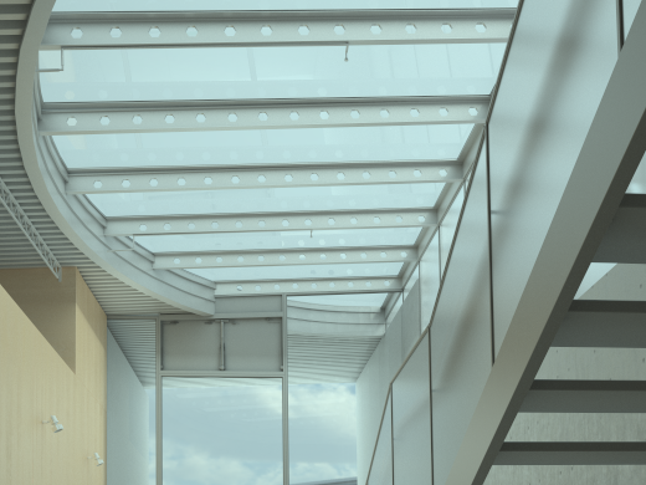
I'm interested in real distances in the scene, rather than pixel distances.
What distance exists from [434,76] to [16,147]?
12.9 ft

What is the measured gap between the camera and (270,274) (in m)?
17.2

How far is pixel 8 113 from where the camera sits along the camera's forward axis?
9768 millimetres

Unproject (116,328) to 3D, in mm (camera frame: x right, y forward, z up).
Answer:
(-3262, 17185, -1392)

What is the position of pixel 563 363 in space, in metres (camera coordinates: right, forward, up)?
(1.90, 8.30, -0.93)

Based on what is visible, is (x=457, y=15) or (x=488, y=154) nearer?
(x=488, y=154)

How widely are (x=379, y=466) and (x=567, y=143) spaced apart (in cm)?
470

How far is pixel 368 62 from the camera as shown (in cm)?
1033

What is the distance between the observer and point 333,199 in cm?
1392

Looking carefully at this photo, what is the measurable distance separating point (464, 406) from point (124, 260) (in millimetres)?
10799

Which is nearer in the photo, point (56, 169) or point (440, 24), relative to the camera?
point (440, 24)

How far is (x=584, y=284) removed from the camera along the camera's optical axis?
7998mm

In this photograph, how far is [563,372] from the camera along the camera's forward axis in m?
8.29

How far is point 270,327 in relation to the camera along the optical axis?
1741 cm

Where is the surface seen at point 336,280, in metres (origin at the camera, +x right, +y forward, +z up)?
(0.22, 17.68, -0.64)

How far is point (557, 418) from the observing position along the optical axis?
8381 mm

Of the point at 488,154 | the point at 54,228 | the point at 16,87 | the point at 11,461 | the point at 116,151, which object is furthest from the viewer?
the point at 54,228

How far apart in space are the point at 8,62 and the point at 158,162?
352 cm

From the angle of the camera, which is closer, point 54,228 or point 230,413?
point 54,228

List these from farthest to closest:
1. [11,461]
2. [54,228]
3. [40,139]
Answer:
[54,228] → [40,139] → [11,461]

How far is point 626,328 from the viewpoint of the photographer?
3.51m

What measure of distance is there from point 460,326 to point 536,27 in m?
1.48

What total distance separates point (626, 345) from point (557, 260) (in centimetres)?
76
